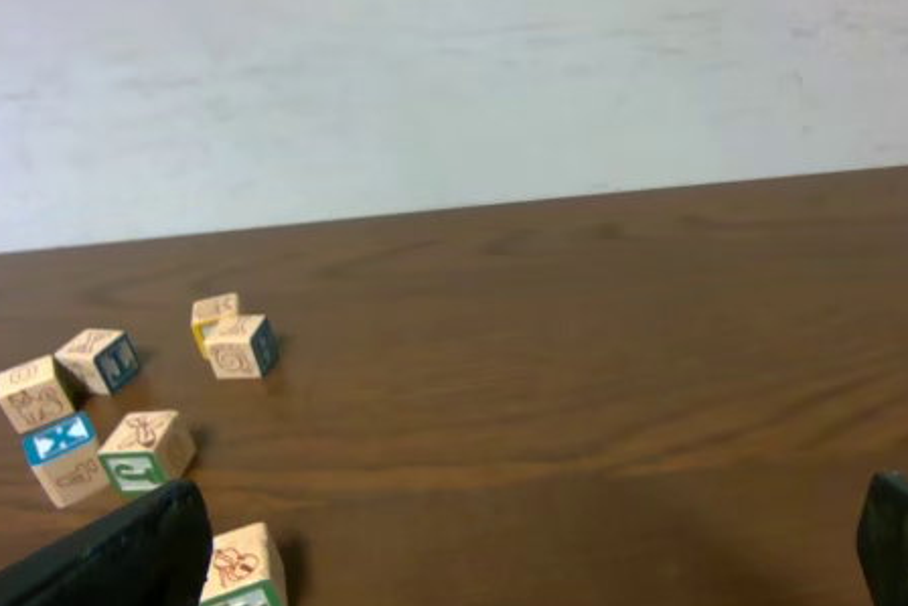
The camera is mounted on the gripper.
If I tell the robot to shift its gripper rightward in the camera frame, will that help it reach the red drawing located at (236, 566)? no
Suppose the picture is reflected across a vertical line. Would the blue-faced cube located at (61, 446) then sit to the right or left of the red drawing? right
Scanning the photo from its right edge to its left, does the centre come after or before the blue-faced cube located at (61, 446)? before
